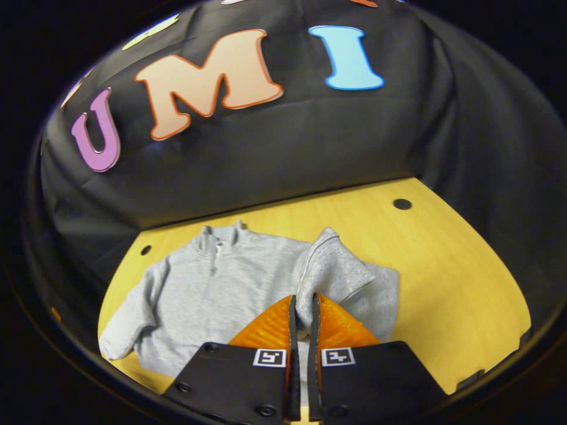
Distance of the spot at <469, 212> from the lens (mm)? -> The depth is 543 mm.
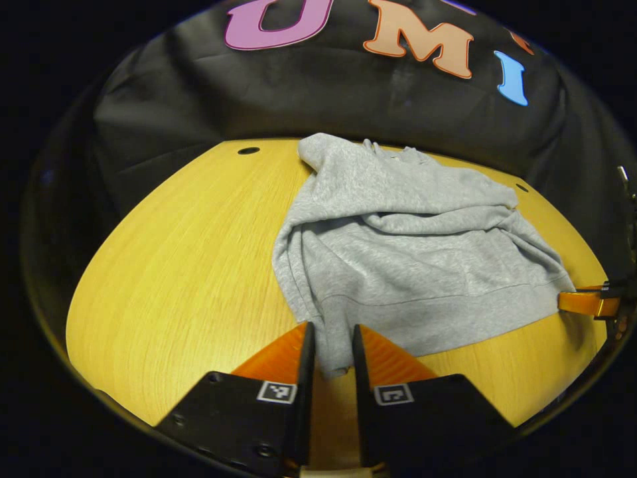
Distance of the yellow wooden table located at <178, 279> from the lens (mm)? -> The depth is 171 mm.
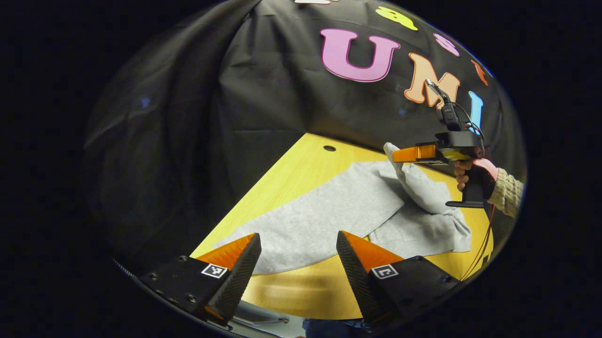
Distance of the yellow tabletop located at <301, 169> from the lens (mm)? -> The depth is 434 mm.
